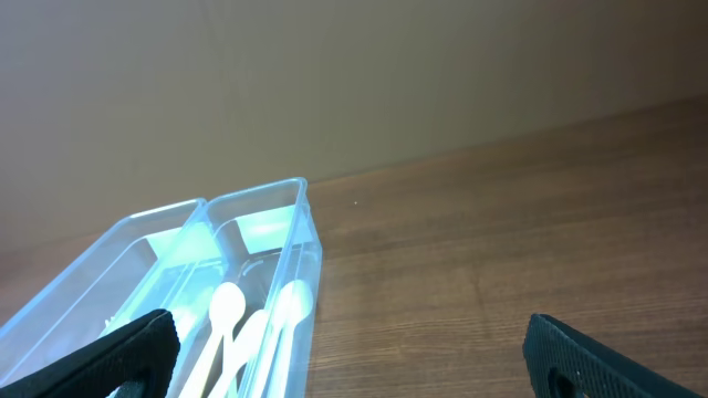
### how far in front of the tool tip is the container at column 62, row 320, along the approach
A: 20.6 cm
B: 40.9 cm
A

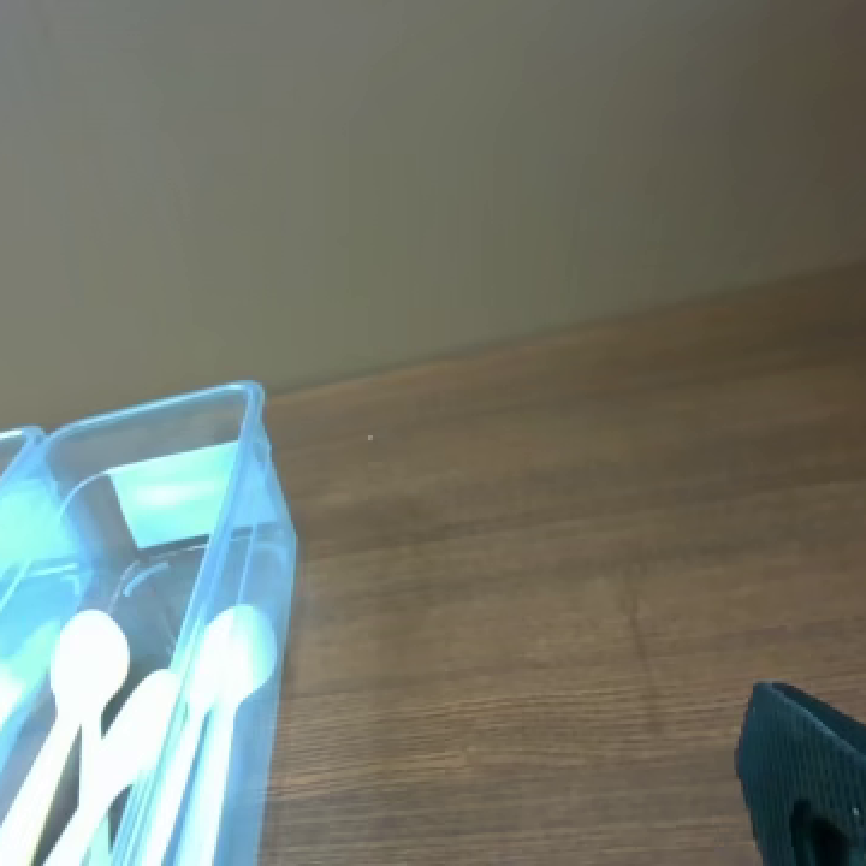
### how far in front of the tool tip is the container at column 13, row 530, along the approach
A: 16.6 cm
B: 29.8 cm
B

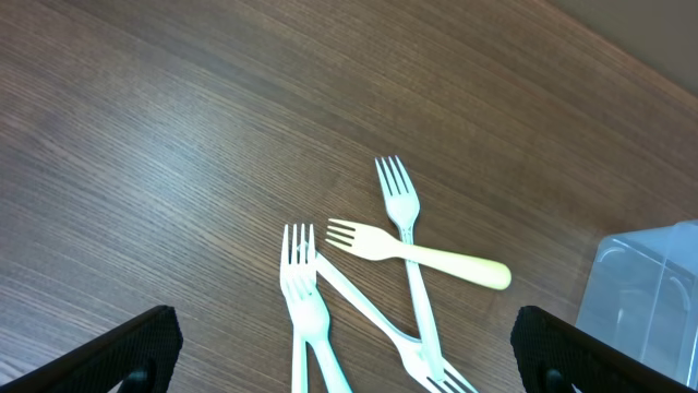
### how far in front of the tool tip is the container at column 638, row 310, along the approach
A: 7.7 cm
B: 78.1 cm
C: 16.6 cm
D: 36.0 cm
C

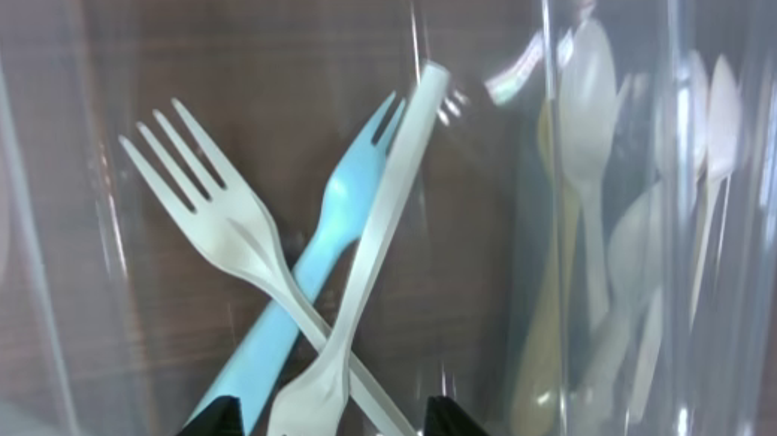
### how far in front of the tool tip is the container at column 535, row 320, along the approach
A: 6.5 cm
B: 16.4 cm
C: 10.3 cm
C

